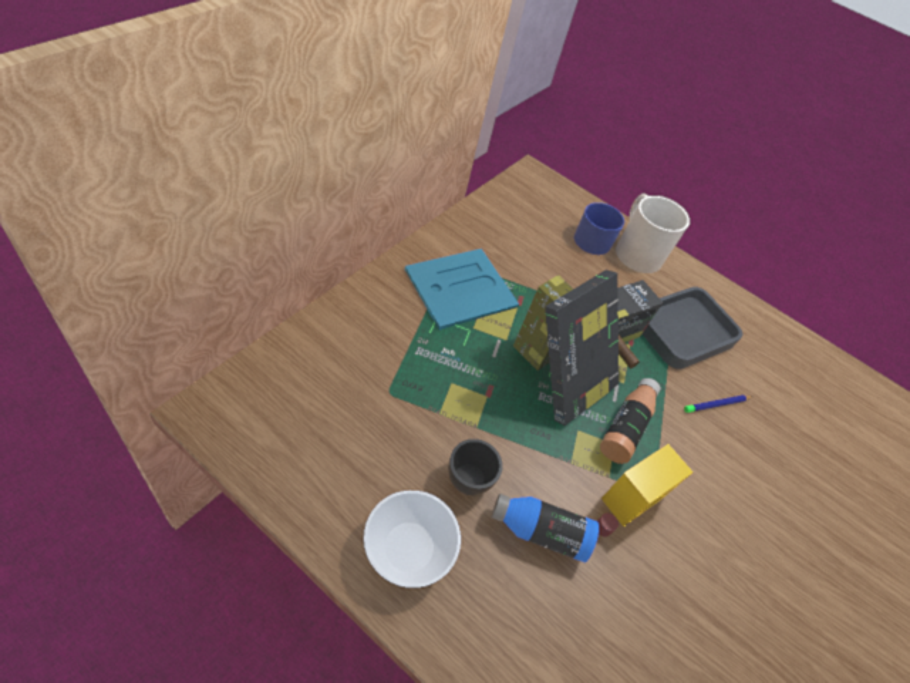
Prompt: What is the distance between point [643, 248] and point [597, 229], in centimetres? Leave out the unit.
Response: 8

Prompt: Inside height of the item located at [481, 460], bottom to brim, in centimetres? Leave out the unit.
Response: 4

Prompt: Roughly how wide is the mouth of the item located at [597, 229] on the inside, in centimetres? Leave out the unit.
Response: 7

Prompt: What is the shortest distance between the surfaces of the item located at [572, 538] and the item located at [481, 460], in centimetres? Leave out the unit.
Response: 1

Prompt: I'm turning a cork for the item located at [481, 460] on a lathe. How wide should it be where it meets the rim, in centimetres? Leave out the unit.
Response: 6

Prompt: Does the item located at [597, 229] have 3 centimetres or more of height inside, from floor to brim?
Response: Yes.

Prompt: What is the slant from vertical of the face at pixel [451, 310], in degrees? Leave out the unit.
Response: 90

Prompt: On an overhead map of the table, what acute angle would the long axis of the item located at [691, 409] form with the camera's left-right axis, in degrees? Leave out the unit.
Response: 17

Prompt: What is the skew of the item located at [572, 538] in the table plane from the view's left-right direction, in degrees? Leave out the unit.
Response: 18

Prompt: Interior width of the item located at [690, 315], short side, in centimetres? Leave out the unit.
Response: 11

